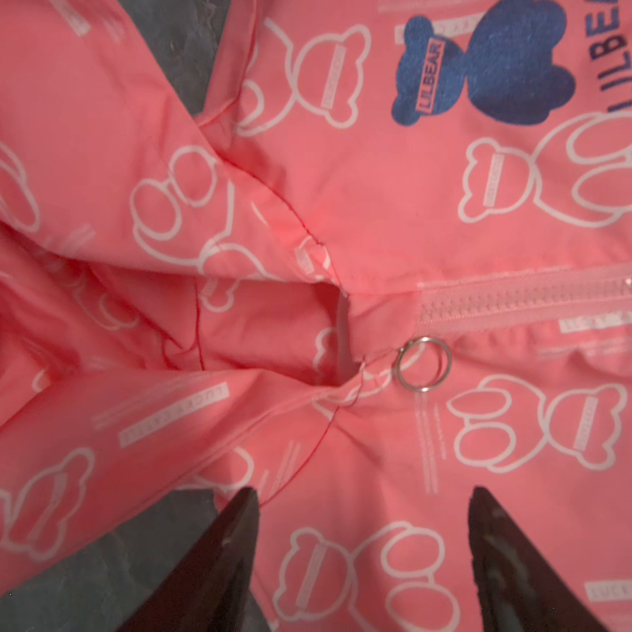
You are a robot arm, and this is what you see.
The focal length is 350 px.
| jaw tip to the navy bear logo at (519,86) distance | 14.5 cm |
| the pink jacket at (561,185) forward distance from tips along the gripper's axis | 7.2 cm |
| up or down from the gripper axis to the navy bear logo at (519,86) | up |
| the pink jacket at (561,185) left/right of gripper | right |
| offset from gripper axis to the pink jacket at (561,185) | right 7.4 cm, up 6.7 cm |
